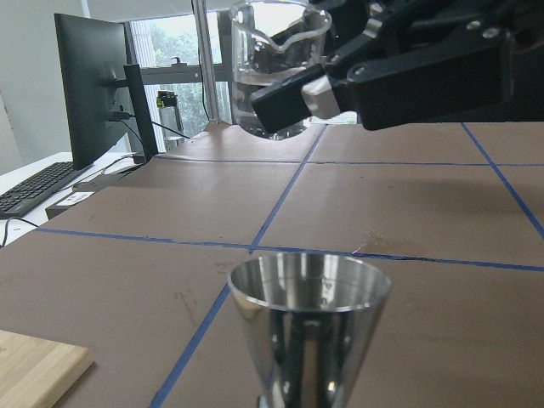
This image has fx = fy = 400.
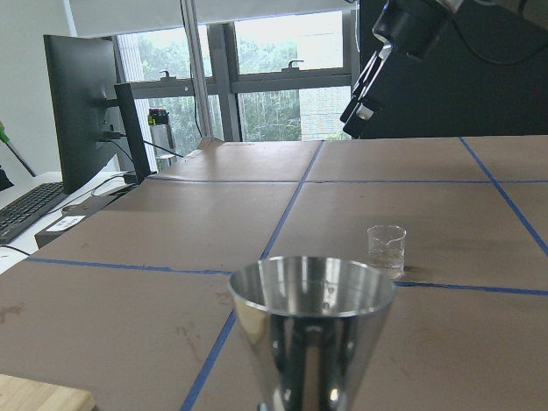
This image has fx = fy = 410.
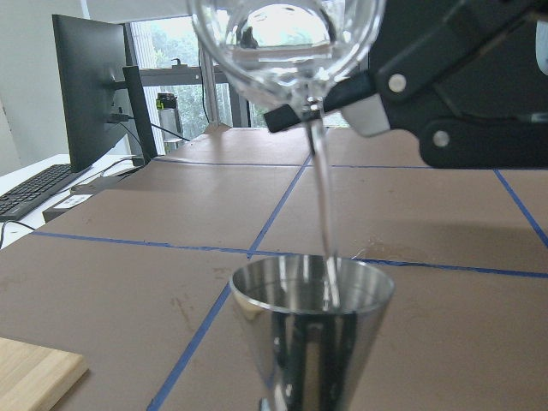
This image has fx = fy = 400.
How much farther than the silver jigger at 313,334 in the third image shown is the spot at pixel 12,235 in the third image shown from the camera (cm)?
77.9 cm.
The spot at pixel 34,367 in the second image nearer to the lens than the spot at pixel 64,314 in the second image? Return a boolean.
True
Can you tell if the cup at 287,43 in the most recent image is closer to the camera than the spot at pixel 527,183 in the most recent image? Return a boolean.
True
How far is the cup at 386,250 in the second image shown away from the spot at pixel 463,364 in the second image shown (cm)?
17.6 cm.
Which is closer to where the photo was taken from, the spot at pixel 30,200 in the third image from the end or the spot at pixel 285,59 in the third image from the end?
The spot at pixel 285,59 in the third image from the end.
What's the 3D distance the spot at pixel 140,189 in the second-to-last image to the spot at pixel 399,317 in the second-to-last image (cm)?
70.4 cm.
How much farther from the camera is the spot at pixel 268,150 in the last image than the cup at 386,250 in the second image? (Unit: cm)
52.4 cm.
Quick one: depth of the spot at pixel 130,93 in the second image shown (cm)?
106.2 cm.
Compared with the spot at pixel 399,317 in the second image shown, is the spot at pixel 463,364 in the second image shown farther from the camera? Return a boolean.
False
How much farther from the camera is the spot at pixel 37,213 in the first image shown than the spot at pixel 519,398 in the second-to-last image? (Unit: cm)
66.4 cm.
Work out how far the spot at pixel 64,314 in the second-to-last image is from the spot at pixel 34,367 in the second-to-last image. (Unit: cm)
9.5 cm.
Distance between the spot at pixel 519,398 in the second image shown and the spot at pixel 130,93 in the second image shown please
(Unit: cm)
103.1 cm.
